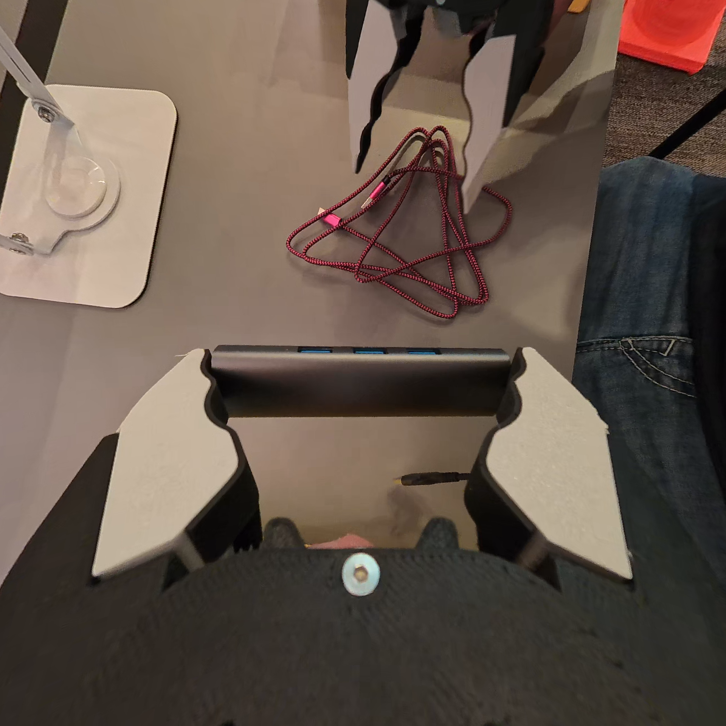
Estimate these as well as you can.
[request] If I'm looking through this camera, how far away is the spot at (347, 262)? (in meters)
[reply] 0.28 m
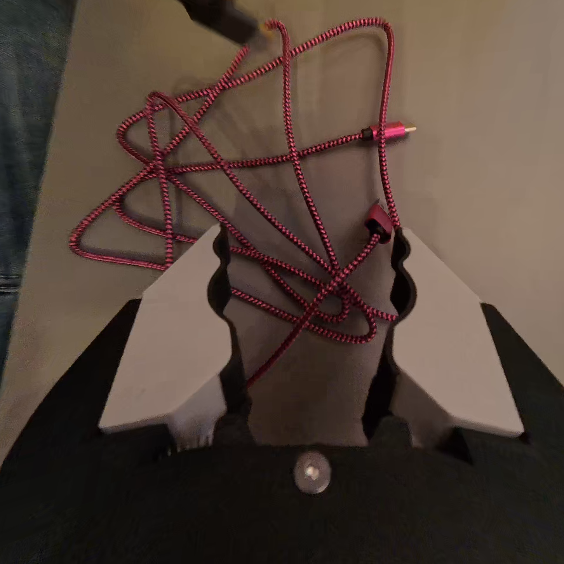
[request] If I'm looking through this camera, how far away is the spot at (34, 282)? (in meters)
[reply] 0.19 m
